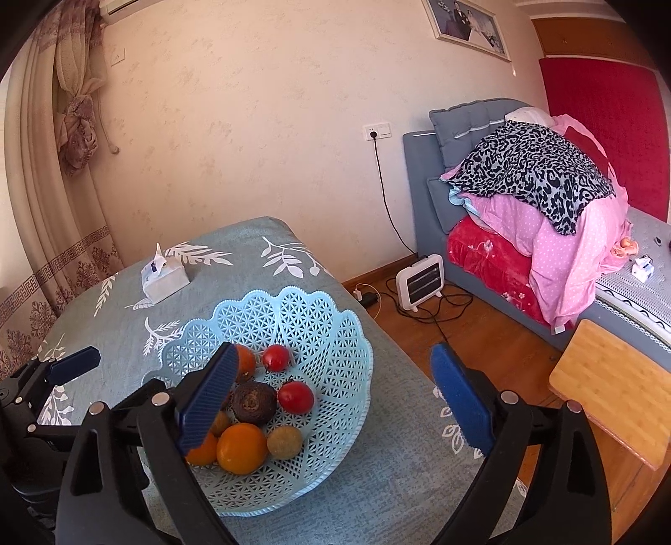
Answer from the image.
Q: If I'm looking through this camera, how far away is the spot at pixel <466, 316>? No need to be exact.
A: It's roughly 1.20 m from the lens.
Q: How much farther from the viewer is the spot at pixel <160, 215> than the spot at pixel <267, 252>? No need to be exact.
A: My estimate is 0.56 m.
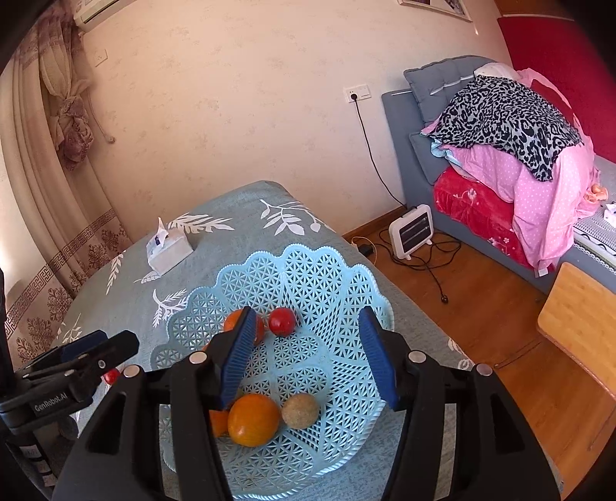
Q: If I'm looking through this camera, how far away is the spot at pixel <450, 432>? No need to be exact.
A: It's roughly 0.10 m from the lens.
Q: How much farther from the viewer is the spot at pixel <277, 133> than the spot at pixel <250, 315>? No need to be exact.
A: My estimate is 1.03 m.
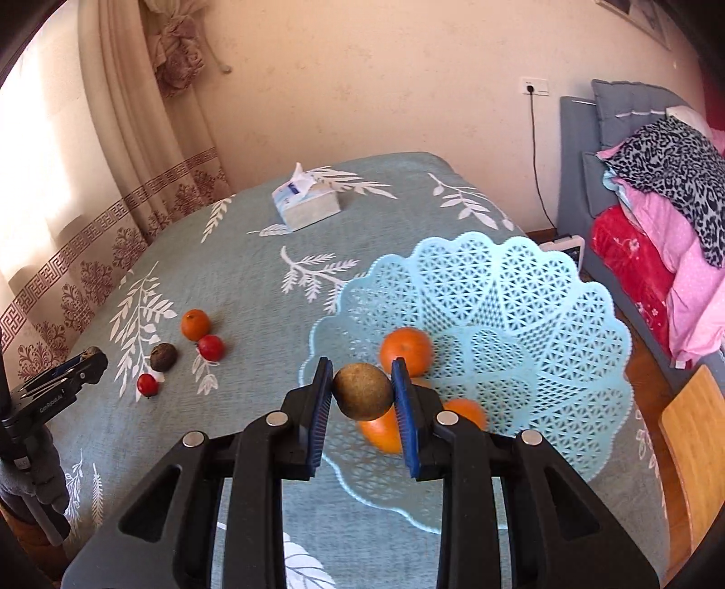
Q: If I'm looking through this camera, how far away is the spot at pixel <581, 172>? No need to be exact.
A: It's roughly 0.95 m from the lens.
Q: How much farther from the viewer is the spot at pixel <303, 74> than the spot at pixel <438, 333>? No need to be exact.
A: My estimate is 0.64 m.
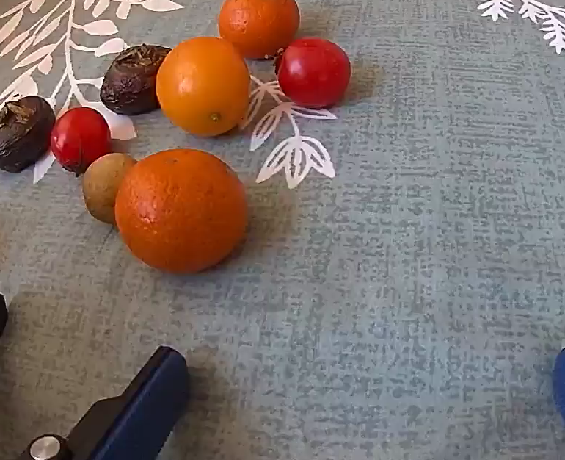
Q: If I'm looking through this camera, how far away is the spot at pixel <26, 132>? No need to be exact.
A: It's roughly 0.18 m from the lens.
